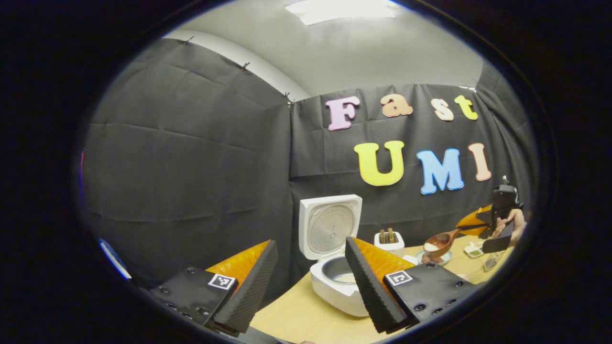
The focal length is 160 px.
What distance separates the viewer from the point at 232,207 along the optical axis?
763 millimetres

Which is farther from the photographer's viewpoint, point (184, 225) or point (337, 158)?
point (337, 158)

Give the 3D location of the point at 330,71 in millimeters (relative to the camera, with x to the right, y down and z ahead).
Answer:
(445, -2227, 2278)

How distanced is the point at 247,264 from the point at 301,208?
1.287 feet

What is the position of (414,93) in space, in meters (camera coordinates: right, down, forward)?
(0.916, -0.777, 0.877)

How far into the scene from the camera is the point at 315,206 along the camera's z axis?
0.47 m

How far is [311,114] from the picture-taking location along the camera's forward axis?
4.378ft

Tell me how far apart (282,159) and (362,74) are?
253.9 cm

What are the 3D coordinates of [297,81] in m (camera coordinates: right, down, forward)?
(-0.198, -2.240, 2.721)

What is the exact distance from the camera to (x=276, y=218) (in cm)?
105.4

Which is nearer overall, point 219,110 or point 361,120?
point 219,110

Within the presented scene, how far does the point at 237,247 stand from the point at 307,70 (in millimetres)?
3226

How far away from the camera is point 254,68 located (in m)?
1.74

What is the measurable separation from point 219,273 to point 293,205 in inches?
45.82

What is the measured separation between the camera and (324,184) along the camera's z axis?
1.12 metres

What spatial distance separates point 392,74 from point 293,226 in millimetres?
3177

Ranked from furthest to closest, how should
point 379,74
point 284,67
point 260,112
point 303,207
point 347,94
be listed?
point 284,67 > point 379,74 > point 347,94 > point 260,112 > point 303,207

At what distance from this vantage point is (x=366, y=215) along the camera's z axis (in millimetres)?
938

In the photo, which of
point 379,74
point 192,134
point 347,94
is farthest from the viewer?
point 379,74

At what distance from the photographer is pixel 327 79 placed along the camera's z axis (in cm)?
253.6

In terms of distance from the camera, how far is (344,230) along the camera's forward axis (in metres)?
0.56

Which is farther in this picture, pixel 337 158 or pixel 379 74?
pixel 379 74

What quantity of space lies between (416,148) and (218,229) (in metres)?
1.34
